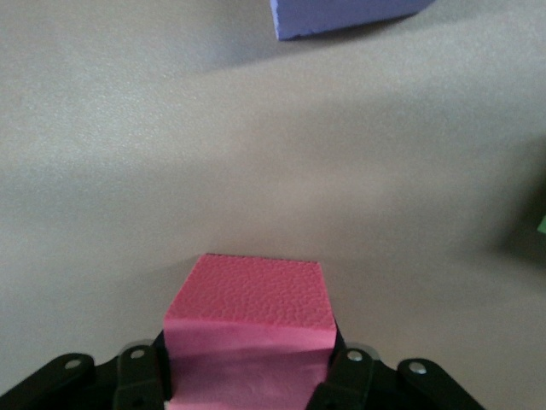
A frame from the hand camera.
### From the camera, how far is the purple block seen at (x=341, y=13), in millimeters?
approximately 118 mm

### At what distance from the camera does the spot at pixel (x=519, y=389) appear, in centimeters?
approximately 18.5 cm

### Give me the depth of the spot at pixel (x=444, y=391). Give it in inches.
approximately 3.7 in

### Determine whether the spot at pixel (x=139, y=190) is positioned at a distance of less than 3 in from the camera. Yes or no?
no

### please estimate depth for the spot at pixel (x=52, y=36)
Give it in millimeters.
approximately 146 mm

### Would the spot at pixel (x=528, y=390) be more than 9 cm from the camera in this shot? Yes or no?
yes

